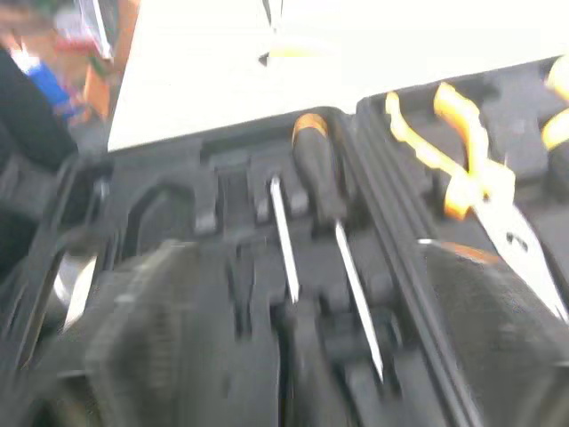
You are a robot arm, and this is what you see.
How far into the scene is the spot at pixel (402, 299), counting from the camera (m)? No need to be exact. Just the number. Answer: 0.15
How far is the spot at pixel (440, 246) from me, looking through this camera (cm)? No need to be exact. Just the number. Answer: 9
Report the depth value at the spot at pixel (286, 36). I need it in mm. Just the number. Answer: 352
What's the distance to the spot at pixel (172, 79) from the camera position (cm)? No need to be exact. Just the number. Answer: 33
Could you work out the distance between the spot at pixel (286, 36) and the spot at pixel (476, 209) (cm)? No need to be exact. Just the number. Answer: 27
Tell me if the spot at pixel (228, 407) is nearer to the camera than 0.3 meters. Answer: yes
